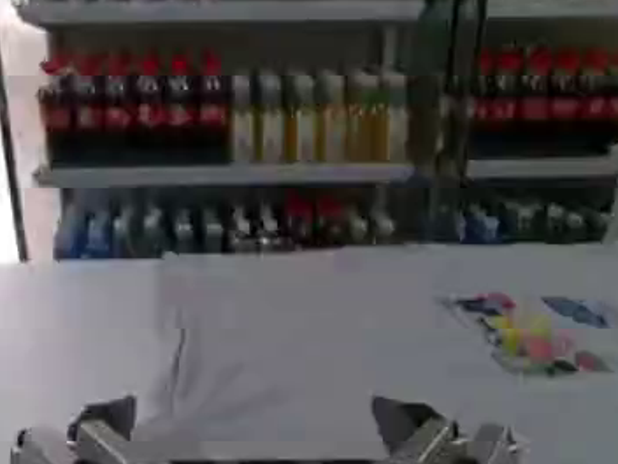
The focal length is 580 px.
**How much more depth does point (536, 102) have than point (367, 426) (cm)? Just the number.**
109.8

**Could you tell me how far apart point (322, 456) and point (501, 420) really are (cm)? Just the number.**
12.4

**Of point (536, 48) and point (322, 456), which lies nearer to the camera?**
point (322, 456)

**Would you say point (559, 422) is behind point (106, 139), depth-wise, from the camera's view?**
No.

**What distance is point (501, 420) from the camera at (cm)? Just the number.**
38.6

